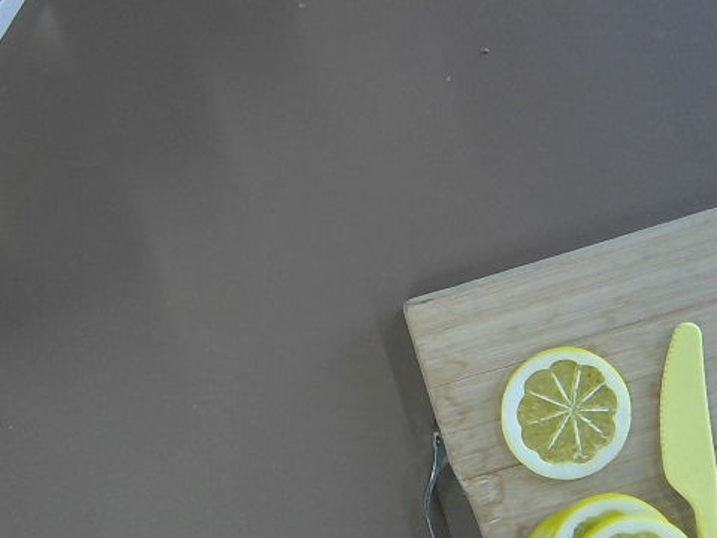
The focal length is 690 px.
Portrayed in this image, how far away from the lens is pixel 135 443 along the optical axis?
1.103 ft

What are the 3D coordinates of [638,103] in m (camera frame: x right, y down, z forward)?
(0.133, -0.079, 0.335)

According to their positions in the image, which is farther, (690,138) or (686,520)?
(690,138)

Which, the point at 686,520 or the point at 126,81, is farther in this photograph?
the point at 126,81

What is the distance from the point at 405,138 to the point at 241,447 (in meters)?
0.170

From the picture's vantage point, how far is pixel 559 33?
33.5 cm

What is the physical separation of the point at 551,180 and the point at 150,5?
21.2cm

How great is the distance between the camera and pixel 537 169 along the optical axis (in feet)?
1.101

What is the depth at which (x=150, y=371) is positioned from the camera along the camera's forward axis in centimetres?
33.6

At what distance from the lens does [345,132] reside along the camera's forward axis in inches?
13.22

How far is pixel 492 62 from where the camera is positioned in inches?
13.21

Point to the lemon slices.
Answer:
[568, 410]

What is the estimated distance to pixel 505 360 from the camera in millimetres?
318

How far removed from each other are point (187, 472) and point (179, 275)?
3.78 inches

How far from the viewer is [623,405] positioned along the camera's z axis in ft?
1.030

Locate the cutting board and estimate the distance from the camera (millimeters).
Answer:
(635,292), 318 millimeters

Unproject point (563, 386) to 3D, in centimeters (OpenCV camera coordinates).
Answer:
(9.1, 5.2, 31.3)

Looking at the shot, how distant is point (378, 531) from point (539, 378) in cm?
10.7
